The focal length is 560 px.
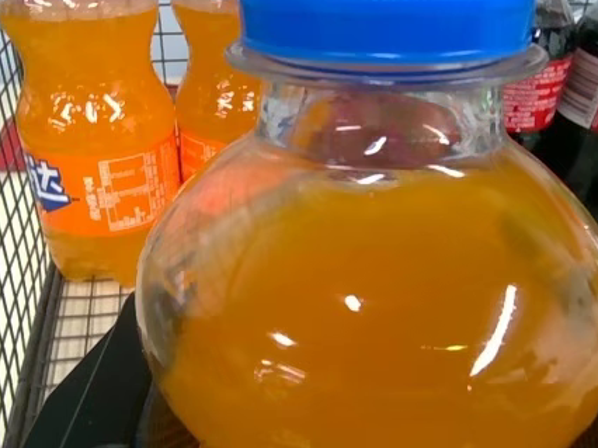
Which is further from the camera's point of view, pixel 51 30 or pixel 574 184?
pixel 574 184

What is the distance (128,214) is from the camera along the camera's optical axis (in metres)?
0.248

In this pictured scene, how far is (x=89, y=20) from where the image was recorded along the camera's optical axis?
21.0 cm

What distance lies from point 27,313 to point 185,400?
0.224 metres

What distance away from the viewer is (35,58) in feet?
0.719

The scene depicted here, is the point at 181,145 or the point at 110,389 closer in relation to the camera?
the point at 110,389

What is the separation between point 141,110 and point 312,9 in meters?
0.192

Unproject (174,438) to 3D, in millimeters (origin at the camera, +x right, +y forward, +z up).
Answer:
(-15, 67, -26)

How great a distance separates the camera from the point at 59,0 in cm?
20.8

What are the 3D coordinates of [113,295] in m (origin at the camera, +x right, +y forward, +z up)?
(-0.087, 0.260, -0.034)

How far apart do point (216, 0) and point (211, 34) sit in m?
0.013

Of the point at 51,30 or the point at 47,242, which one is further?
the point at 47,242

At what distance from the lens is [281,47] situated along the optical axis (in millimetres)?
58

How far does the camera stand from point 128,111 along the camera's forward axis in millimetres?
230

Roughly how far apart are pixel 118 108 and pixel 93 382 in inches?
7.14

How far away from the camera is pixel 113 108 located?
0.745 ft

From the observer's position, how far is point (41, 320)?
0.244 m

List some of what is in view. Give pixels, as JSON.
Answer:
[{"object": "bottle", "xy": [382, 340]}]
